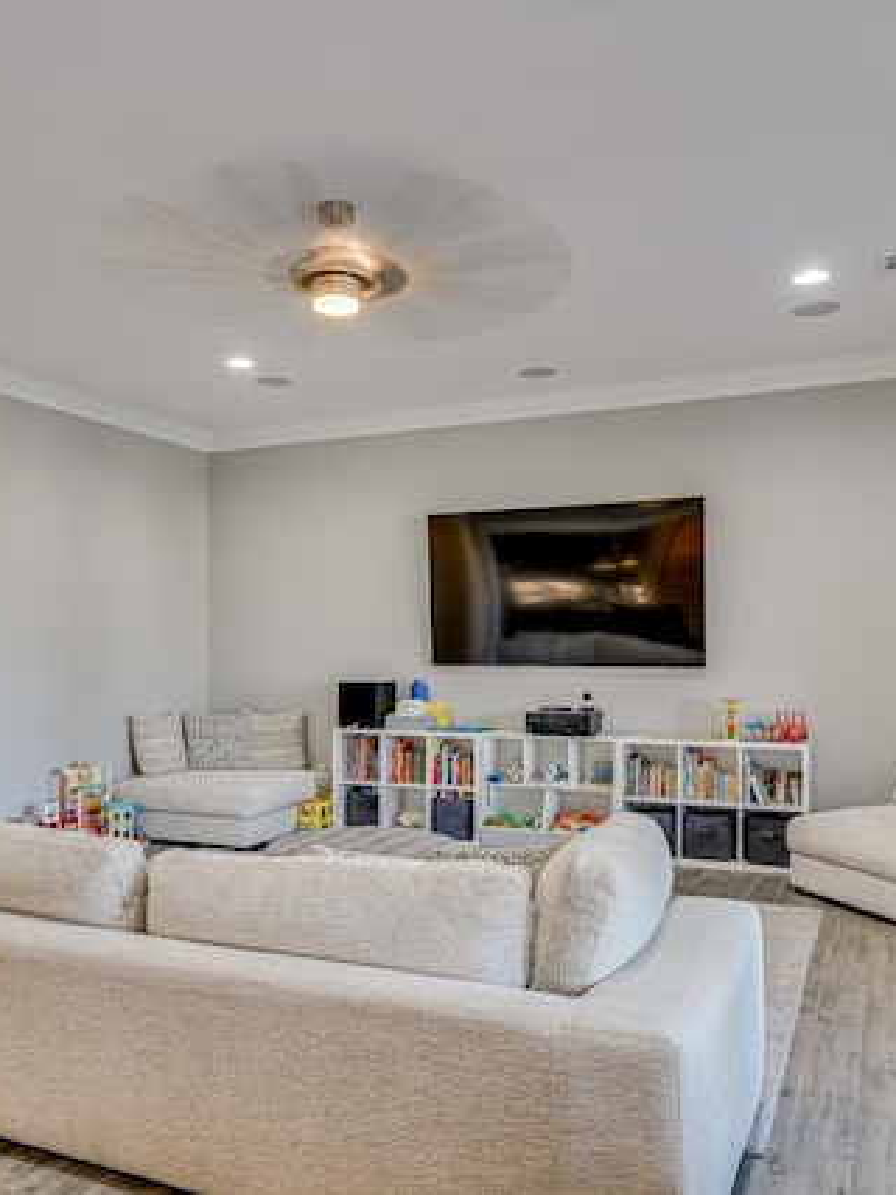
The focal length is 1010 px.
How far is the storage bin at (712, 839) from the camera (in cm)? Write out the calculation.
Edge pixels: (682, 835), (736, 835)
Physical size ~ 30.8 cm
Size in pixels = 736 - 682 = 54 px
Distance = focal length * physical size / size in pixels = 1010 * 30.8 / 54 = 576.1 cm
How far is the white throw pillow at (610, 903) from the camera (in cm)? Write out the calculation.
Edge pixels: (602, 821), (602, 982)
Physical size ~ 33.6 cm
Size in pixels = 982 - 821 = 161 px
Distance = focal length * physical size / size in pixels = 1010 * 33.6 / 161 = 210.8 cm
